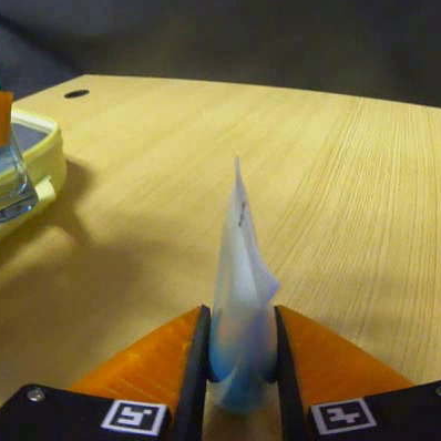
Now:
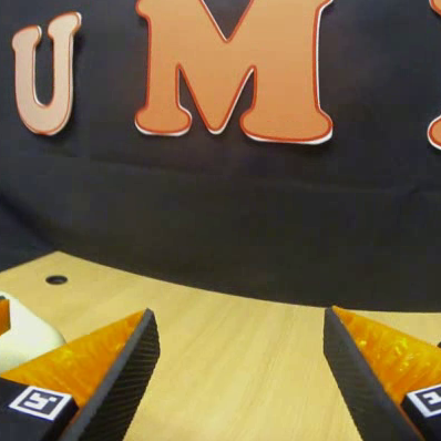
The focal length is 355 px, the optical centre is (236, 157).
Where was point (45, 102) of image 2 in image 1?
out of view
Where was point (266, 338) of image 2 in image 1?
[325, 127]
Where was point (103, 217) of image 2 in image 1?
[129, 15]
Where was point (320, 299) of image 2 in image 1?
[394, 88]
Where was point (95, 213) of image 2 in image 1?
[121, 12]
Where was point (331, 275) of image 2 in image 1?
[406, 51]
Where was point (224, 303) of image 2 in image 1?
[274, 95]
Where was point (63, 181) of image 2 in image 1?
out of view
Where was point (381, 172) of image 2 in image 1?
out of view
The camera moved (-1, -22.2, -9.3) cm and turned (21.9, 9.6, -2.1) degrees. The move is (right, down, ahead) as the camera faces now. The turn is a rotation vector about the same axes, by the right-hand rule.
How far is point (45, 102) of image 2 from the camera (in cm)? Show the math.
Match in image 1: out of view, so can't triangulate
Depth ≈ 71.8 cm
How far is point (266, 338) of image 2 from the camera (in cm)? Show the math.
Match in image 1: (325, 127)
Lens distortion: too large to triangulate
Depth ≈ 53.6 cm
